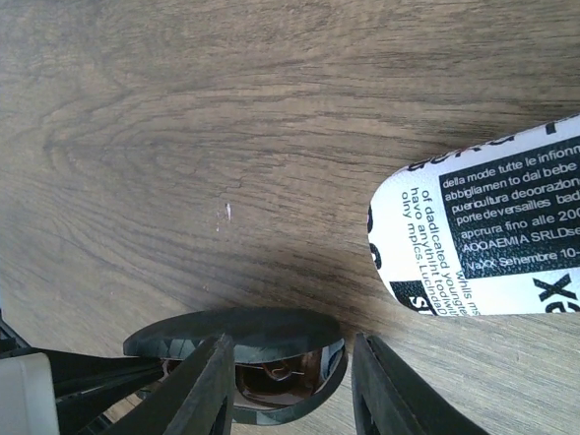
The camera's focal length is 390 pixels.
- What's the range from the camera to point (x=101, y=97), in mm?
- 334 mm
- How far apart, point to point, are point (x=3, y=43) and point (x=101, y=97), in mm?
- 242 mm
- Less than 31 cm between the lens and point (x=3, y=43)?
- no
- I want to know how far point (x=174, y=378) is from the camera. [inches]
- 3 in
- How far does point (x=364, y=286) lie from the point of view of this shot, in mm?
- 200 mm
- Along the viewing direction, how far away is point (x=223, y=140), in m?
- 0.25 m
